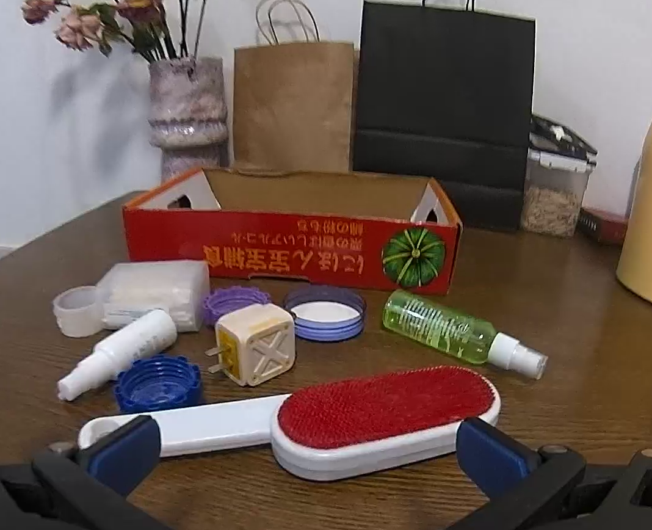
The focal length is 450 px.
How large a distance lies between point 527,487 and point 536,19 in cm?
77.4

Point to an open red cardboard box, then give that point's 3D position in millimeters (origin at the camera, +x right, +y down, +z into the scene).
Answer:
(291, 251), at (-32, -13, 416)

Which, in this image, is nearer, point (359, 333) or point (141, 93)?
point (359, 333)

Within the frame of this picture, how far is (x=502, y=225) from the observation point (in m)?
0.64

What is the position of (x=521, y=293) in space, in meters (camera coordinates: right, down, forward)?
(0.200, 0.026, 0.436)

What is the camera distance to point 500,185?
0.62 metres

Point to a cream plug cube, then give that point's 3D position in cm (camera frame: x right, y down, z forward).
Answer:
(256,344), at (-4.3, 4.8, 27.2)

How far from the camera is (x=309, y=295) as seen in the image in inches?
15.09

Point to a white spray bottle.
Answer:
[120, 352]

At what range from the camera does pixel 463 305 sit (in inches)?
15.88

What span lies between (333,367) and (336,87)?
492mm

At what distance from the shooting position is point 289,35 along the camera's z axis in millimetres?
699

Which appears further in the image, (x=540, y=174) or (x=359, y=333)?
(x=540, y=174)

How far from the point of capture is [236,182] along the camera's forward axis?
2.058ft

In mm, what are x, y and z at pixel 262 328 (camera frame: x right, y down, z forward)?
(-39, 38, 273)

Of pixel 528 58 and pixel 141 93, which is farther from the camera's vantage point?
pixel 141 93

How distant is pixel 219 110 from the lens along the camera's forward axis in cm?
69.1

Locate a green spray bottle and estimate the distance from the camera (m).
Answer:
(456, 333), 0.309 m

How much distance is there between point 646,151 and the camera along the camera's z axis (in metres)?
0.43

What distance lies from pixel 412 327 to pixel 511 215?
1.258 feet

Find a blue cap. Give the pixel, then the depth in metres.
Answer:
(158, 383), 0.252 metres

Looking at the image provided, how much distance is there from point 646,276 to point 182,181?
0.58 meters

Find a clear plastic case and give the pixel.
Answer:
[154,294]
